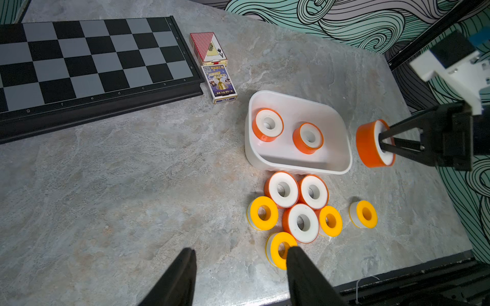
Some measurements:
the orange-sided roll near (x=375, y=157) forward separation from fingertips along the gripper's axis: 0.169 m
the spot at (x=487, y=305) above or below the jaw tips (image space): below
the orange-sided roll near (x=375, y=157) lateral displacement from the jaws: 0.203 m right
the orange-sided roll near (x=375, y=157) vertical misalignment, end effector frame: 0.032 m down
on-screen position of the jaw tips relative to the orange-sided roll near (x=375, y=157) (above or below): below
